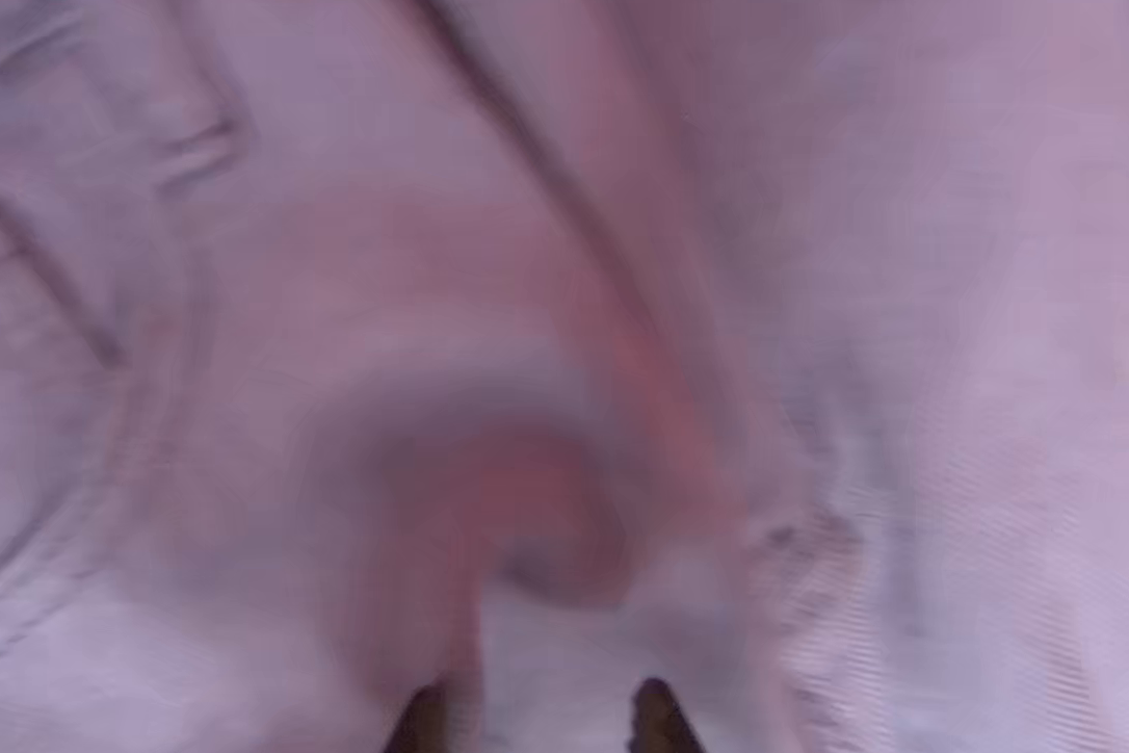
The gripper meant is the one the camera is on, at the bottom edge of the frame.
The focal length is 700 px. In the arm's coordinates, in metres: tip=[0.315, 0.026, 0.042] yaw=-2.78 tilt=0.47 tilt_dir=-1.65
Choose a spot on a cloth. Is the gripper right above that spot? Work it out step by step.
Cloth: pixel (544, 208)
Where the gripper would land: (501, 629)
Gap right in the picture: about 0.007 m
Gap up in the picture: about 0.068 m
Picture right, in the arm's axes = (cos(yaw), sin(yaw)) = (cos(-2.78), sin(-2.78)) = (-0.935, -0.354)
Picture up, in the arm's axes = (-sin(yaw), cos(yaw)) = (0.354, -0.935)
Move = gap right * picture right + gap up * picture up = 0.007 * (-0.935, -0.354) + 0.068 * (0.354, -0.935) = (0.018, -0.066) m
Target = tip + move = (0.315, 0.026) + (0.018, -0.066) = (0.333, -0.040) m
Length of the move = sqrt(0.018^2 + (-0.066)^2) = 0.068 m
Lined up (within 0.02 m)? 0.068 >= 0.02, so no
